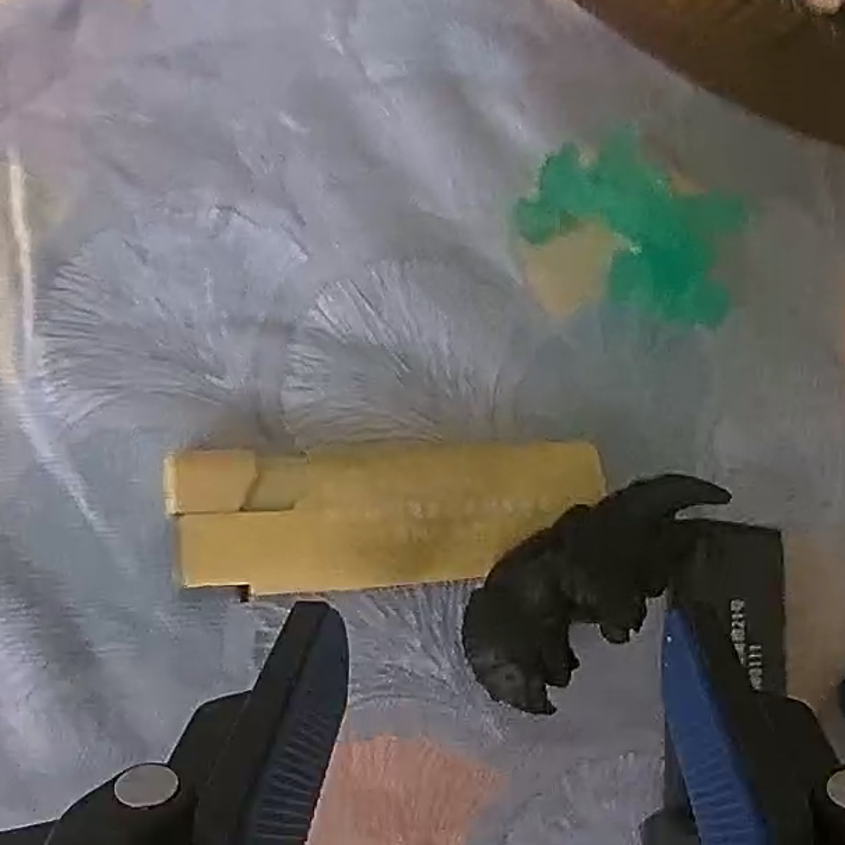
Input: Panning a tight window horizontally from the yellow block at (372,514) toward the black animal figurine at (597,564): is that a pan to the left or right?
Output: right
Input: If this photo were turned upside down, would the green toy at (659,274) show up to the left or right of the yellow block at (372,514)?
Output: left
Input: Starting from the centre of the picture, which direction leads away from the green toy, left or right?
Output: left
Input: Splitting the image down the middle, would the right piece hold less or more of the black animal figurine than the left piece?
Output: more
